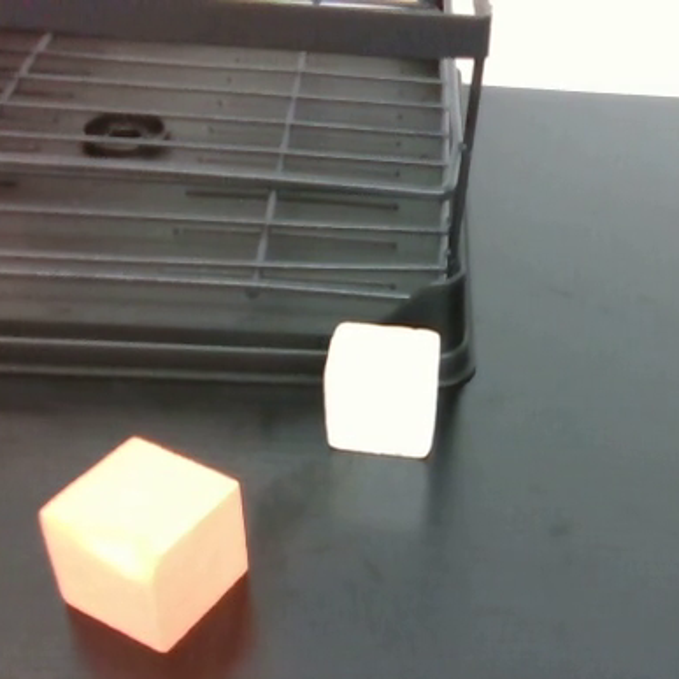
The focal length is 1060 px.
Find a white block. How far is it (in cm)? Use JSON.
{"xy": [381, 369], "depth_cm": 33.8}
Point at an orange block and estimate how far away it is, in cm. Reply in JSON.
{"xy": [142, 536], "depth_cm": 27.4}
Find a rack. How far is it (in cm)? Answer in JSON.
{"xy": [186, 185], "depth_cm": 45.7}
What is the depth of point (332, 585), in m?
0.312
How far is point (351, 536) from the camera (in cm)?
32.6
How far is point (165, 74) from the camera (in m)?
0.540
